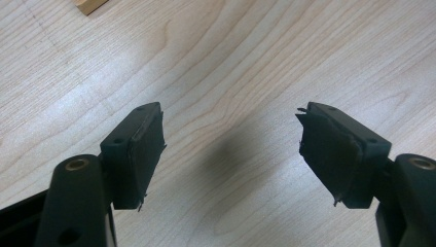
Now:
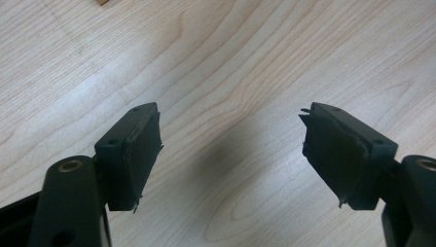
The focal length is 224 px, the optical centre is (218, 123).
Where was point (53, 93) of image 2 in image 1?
[40, 103]
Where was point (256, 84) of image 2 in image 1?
[242, 95]
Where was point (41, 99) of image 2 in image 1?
[28, 109]
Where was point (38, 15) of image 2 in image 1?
[26, 26]
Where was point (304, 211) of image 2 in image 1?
[290, 227]
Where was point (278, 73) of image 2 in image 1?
[265, 83]
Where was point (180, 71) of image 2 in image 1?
[164, 82]
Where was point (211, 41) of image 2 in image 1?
[196, 51]
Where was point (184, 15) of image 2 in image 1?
[169, 25]
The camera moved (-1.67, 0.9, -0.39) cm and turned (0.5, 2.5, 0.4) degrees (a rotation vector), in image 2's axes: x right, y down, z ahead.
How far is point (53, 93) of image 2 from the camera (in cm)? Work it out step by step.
In image 1: (40, 103)
Lens distortion: small
Corrected for the turn = (40, 103) rotated by (-0.5, -2.5, -0.4) degrees = (23, 106)
Parallax in x = 23 − 53 = -30 px
Pixels from centre = 23 − 218 = -195 px
Depth = (focal length × move right − pixels from centre × move ahead) ÷ parallax = (224 × (-1.67) − (-195) × (-0.39)) ÷ (-30) = (-374.08 − 76.05) ÷ (-30) = -450.13 ÷ (-30) = 15.0 cm
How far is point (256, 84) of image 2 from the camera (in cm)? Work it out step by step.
In image 1: (242, 95)
Lens distortion: small
Corrected for the turn = (242, 95) rotated by (-0.5, -2.5, -0.4) degrees = (232, 97)
Parallax in x = 232 − 256 = -24 px
Pixels from centre = 232 − 218 = 14 px
Depth = (focal length × move right − pixels from centre × move ahead) ÷ parallax = (224 × (-1.67) − 14 × (-0.39)) ÷ (-24) = (-374.08 − (-5.46)) ÷ (-24) = -368.62 ÷ (-24) = 15.4 cm
